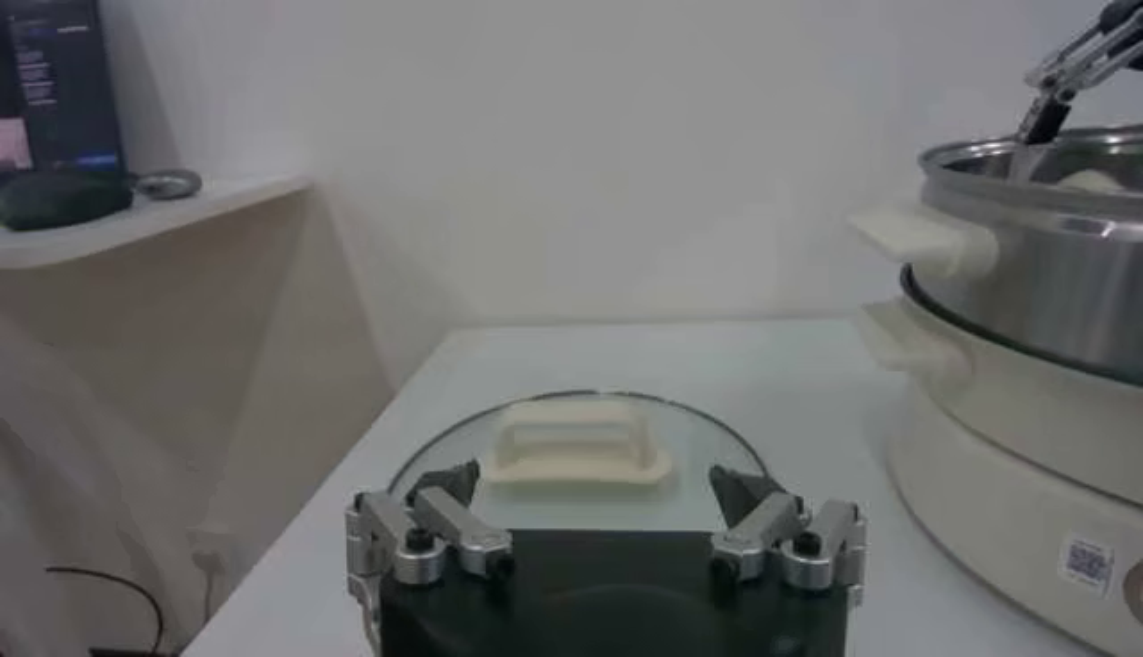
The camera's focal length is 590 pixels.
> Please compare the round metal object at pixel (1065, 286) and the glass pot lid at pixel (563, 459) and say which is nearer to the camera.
the round metal object
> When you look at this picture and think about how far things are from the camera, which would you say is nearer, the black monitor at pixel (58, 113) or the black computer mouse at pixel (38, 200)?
the black computer mouse
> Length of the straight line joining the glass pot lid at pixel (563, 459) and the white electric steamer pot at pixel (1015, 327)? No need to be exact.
27 centimeters
